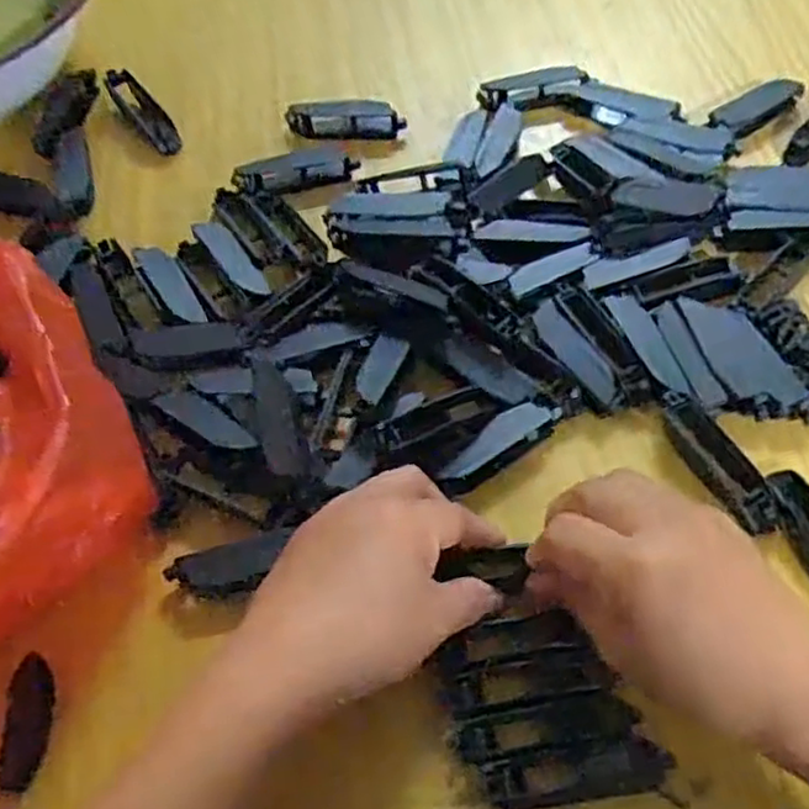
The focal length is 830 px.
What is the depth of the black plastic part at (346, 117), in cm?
52.8
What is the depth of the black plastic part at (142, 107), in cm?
53.0
